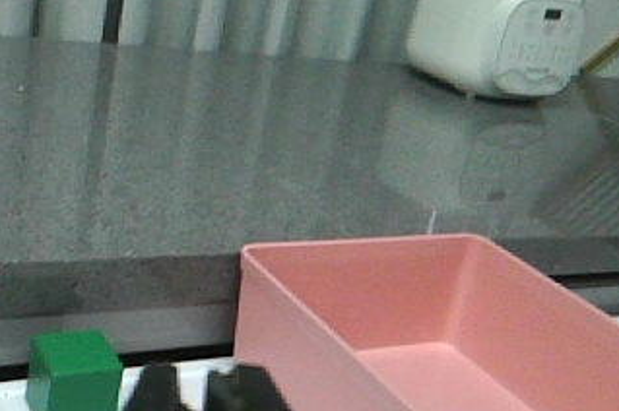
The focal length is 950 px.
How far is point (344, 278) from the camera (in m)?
0.743
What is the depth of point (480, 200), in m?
0.922
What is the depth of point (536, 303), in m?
0.748
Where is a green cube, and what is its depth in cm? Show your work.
Pixel: (72, 367)
Endpoints: (27, 386), (120, 380)
Apparent size = sqrt((120 - 27)^2 + (386 - 380)^2) = 93 px
True size: about 6.3 cm
Depth = focal length * true size / apparent size = 950 * 6.3 / 93 = 64.4 cm
